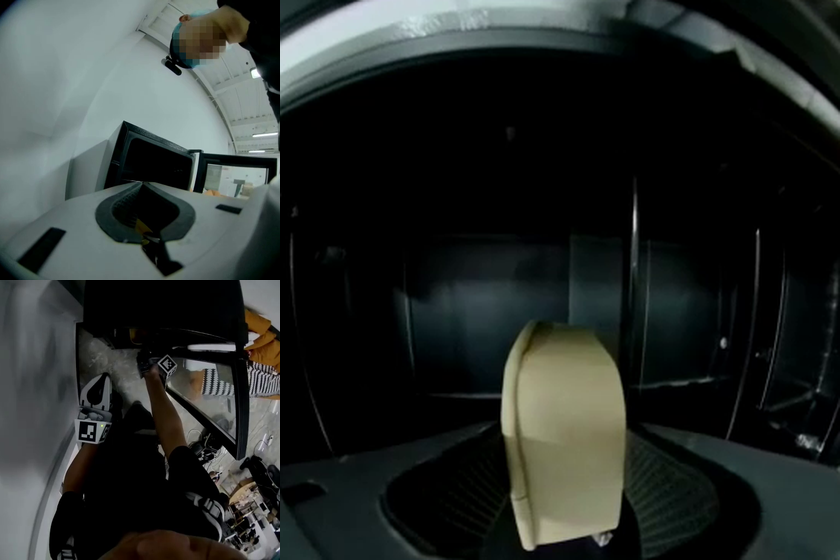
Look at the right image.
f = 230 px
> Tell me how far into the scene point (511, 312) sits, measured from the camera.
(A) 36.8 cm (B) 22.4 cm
A
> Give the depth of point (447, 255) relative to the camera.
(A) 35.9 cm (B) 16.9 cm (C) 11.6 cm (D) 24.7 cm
A
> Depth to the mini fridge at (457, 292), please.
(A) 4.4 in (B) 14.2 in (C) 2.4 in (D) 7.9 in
B
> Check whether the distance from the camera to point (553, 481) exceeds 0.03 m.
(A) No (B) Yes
B
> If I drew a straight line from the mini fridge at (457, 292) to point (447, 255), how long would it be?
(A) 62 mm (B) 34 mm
A
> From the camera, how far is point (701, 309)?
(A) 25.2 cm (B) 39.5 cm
B
